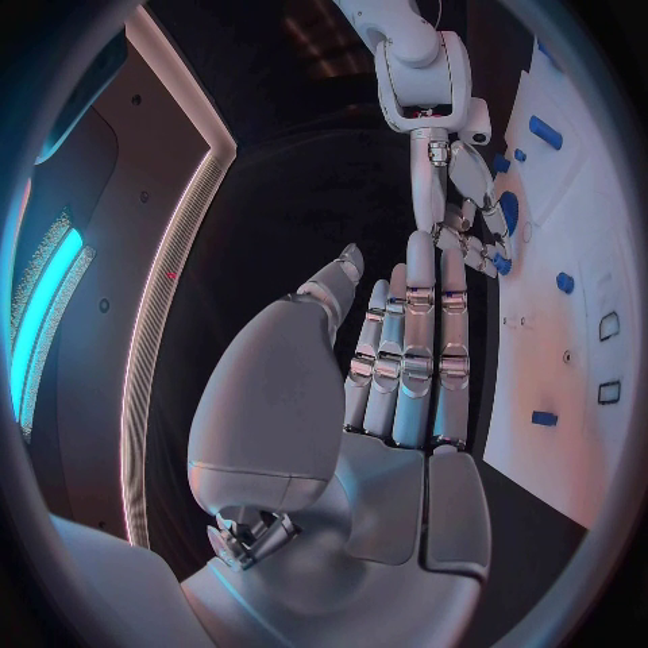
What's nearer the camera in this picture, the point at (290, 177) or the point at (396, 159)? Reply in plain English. Looks like the point at (396, 159).
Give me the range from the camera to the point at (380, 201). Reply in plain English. Somewhere near 599 millimeters.
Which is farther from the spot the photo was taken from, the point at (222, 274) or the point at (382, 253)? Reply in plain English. the point at (222, 274)
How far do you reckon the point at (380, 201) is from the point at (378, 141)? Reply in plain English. Straight line: 372 millimeters.
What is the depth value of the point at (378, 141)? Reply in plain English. I'd say 702 millimeters.
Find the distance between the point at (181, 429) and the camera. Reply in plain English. 739 millimeters or so.
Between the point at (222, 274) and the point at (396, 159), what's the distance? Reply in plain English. My estimate is 948 millimeters.
